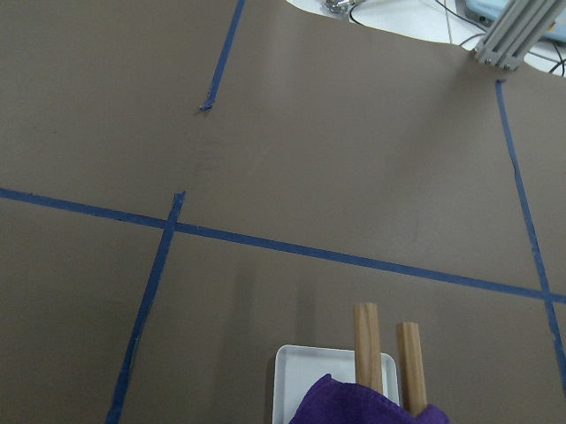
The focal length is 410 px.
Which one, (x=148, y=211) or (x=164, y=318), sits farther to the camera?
(x=148, y=211)

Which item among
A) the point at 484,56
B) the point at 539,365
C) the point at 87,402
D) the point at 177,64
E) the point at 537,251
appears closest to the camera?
the point at 87,402

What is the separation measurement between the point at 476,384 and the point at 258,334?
208 millimetres

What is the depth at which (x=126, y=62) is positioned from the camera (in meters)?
0.503

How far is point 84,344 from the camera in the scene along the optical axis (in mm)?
342

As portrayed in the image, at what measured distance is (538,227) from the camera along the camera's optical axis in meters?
0.486

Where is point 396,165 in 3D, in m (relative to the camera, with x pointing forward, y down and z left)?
(0.496, -0.058, -0.137)

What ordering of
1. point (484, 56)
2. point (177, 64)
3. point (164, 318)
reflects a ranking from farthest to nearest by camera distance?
1. point (484, 56)
2. point (177, 64)
3. point (164, 318)

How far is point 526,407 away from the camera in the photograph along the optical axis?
377 millimetres

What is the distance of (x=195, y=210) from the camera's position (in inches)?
16.54

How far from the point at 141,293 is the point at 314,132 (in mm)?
270

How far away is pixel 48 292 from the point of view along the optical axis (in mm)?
357

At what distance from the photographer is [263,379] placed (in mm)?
351

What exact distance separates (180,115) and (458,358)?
0.391 meters

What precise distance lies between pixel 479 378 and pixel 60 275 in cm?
39.6

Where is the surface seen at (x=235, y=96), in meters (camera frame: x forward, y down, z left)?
(0.506, -0.144, 0.058)

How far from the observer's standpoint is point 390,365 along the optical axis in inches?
14.79

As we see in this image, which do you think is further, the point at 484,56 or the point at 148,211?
the point at 484,56

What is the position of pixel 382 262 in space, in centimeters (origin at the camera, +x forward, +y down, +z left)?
(42.7, 5.1, -10.4)

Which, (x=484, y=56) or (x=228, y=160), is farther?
(x=484, y=56)

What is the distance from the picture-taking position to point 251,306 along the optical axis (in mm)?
381

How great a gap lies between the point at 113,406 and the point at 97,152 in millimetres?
252

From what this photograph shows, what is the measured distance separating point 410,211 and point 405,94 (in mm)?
190
